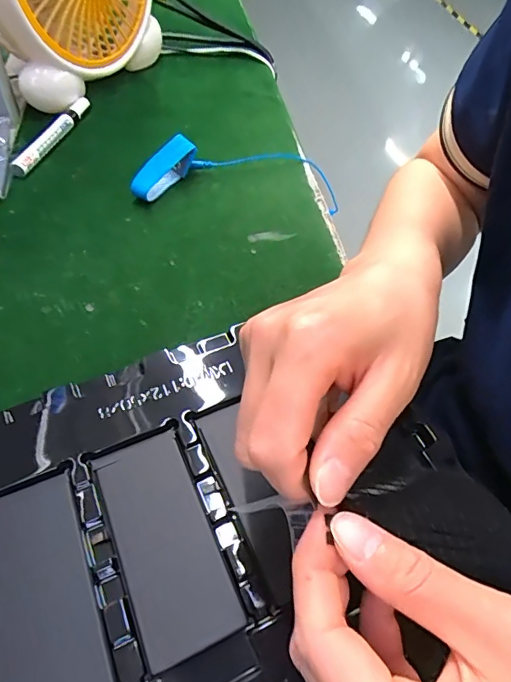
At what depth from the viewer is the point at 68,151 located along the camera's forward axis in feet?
1.543

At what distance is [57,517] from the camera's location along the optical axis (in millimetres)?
256

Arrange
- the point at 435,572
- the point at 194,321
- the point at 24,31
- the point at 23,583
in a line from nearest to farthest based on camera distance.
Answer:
the point at 435,572 < the point at 23,583 < the point at 194,321 < the point at 24,31

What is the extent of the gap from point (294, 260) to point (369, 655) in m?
0.299

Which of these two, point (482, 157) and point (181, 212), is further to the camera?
point (181, 212)

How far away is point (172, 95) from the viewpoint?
56.5 cm

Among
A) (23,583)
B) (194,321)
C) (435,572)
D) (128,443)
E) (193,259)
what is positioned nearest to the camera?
(435,572)

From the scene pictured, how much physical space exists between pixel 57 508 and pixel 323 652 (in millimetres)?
168

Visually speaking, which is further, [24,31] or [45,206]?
[24,31]

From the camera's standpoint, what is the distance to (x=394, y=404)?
0.184 metres

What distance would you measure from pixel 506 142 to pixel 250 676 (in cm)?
29.3

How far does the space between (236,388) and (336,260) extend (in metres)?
0.160

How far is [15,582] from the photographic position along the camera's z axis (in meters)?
0.239

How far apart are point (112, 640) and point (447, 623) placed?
0.155 m

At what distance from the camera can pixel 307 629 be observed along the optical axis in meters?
0.150

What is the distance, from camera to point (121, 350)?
0.337m

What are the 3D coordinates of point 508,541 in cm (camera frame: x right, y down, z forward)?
(12.7, 10.0, 24.6)

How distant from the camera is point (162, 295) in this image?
1.209 feet

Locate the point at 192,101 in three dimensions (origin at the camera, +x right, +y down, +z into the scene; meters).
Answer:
(-0.075, -0.287, 0.563)

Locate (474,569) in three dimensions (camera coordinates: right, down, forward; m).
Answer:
(0.109, 0.113, 0.245)

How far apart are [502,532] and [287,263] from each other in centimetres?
23.8

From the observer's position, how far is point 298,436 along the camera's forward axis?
0.548 feet
